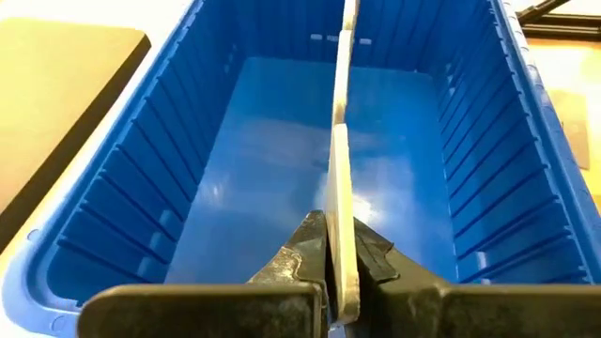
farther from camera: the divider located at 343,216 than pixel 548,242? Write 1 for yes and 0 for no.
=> 0
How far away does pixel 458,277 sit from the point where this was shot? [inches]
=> Estimated at 9.1 in.
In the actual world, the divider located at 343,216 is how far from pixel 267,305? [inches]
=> About 1.4 in apart.
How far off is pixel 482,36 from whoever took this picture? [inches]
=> About 9.9 in.
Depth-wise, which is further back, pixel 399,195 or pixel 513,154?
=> Pixel 399,195 sits farther back.
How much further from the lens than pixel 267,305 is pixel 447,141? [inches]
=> Around 9.9 in deeper.
